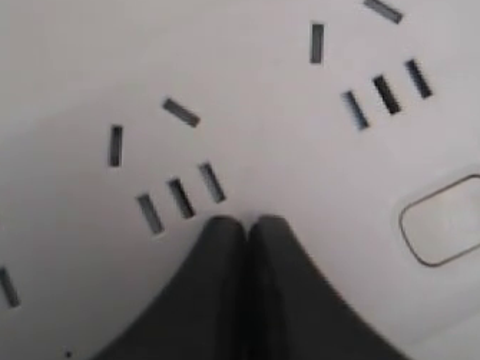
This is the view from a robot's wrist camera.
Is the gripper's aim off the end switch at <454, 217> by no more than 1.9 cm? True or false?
False
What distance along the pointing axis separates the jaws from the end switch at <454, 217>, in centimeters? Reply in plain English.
The remaining forward travel before the fingers are even with the end switch at <454, 217> is 1 cm.
